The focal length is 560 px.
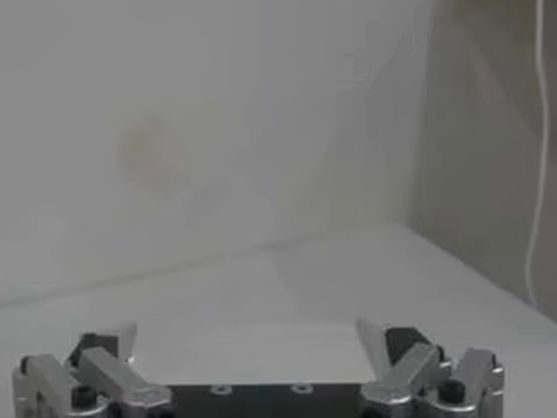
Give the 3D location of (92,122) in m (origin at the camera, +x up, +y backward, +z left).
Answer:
(0.084, -0.531, 0.182)

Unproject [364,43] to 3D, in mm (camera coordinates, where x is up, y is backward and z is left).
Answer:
(169, -578, -86)

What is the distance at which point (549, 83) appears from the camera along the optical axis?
0.62 m

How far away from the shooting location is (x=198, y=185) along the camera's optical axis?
22.65 inches

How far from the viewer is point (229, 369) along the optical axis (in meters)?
0.39

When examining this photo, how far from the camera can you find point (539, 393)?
35.4cm

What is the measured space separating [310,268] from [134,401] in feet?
1.34

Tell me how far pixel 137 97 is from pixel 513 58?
1.301 ft

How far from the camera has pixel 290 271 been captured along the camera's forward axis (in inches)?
21.85

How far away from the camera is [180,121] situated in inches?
21.75

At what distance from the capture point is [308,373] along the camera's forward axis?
37.9cm

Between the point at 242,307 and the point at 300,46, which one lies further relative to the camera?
the point at 300,46

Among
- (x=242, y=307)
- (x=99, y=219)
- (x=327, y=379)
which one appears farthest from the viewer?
(x=99, y=219)

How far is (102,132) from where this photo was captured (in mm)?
536

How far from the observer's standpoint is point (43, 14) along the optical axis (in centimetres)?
49.4

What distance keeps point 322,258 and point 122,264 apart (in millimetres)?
207

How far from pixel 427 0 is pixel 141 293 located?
0.41 metres

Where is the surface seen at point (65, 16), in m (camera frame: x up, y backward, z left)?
(0.179, -0.499, 0.198)

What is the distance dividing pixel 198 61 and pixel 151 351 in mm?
277

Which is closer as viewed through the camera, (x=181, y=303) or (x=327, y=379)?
(x=327, y=379)

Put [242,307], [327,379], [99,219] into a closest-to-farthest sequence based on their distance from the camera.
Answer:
[327,379] → [242,307] → [99,219]

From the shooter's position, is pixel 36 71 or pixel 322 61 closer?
pixel 36 71

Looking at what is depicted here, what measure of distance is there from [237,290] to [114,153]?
0.18 metres
